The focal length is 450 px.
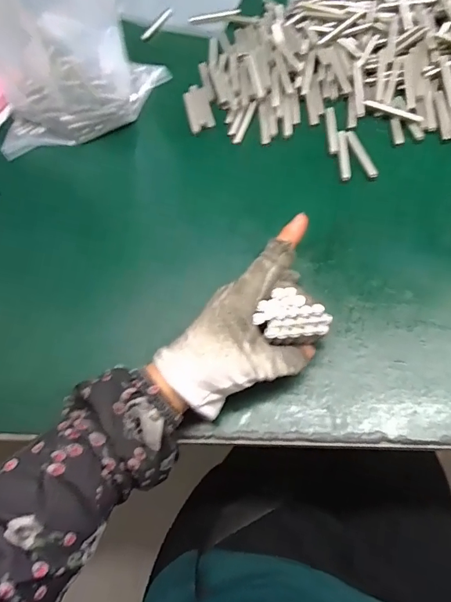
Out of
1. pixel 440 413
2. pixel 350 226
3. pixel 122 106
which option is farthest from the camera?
pixel 122 106

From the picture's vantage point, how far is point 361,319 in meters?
0.351

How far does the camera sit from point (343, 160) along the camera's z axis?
41.0 cm

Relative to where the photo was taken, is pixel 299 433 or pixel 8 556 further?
pixel 299 433

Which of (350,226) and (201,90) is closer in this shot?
(350,226)

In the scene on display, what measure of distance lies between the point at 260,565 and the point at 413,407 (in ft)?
0.750

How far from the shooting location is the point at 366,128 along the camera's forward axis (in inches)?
16.63

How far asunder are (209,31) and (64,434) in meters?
0.480

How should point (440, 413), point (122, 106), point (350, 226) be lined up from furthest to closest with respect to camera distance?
point (122, 106)
point (350, 226)
point (440, 413)

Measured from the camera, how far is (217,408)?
324mm

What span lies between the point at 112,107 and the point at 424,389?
0.386 m

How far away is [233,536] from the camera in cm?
46.7

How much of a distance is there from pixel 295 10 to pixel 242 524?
564mm

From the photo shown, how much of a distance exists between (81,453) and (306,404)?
15.6 centimetres

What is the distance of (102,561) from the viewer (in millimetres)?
638

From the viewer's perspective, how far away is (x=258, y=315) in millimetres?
306

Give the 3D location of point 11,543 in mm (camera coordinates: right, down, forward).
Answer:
(-115, 130, 262)

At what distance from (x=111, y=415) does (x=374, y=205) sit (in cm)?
27.9

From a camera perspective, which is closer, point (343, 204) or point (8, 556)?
point (8, 556)

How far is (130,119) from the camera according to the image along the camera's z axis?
1.534 feet

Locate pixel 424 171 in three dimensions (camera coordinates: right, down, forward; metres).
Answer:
(0.186, -0.122, 0.397)

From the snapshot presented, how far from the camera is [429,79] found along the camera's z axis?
1.388ft

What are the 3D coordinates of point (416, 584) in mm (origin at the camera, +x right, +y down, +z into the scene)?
(190, 277, 450)
